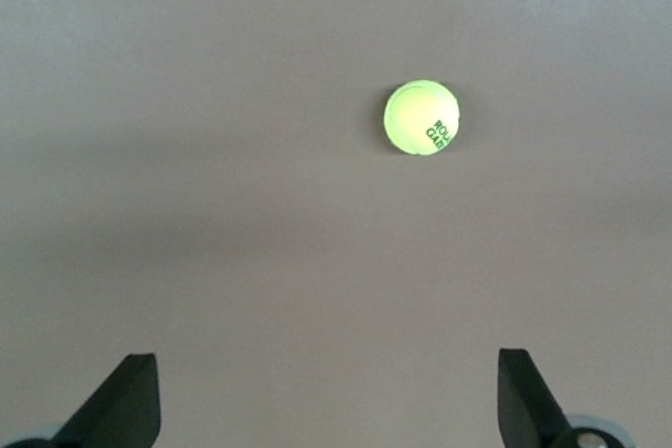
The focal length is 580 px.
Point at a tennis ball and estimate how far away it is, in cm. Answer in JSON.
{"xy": [420, 117], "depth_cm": 51.1}
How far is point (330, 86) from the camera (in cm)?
54.1
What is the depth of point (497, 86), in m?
0.544
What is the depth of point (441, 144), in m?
0.527
